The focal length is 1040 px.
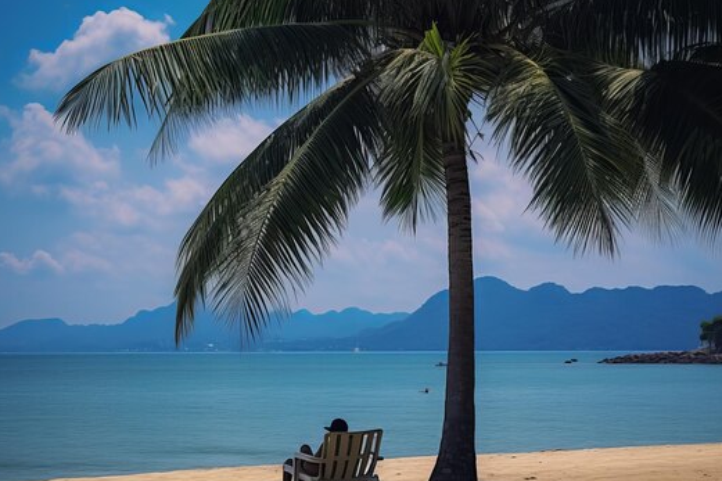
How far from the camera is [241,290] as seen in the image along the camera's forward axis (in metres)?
10.0

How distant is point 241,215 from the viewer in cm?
1067

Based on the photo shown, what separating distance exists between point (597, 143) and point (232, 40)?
4090 mm

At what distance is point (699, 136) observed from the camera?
10.0 m

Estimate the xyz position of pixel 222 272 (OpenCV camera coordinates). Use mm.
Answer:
(-1373, 316, 10343)

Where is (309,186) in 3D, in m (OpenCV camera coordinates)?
(-0.51, -0.54, 10.43)

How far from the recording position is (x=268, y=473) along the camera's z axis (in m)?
19.1

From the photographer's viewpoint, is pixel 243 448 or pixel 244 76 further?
pixel 243 448

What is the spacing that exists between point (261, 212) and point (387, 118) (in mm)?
2046

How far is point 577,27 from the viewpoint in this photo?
11.6m

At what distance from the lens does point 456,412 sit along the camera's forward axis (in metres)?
11.2

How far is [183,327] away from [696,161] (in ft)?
18.1

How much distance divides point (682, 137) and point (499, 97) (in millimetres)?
1859

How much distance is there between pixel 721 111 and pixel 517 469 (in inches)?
370

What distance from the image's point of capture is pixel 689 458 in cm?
1915

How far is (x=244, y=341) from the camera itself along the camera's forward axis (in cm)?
953

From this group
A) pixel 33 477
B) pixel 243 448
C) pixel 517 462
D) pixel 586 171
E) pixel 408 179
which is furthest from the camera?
pixel 243 448

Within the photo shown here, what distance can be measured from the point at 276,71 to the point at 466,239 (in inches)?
109

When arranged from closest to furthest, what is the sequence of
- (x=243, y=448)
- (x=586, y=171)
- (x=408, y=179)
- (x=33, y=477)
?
(x=586, y=171) < (x=408, y=179) < (x=33, y=477) < (x=243, y=448)

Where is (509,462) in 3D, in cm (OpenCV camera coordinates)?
(282, 421, 1963)

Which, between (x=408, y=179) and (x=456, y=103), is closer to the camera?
(x=456, y=103)

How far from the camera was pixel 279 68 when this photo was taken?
1133 cm

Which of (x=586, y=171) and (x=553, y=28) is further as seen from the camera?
(x=553, y=28)
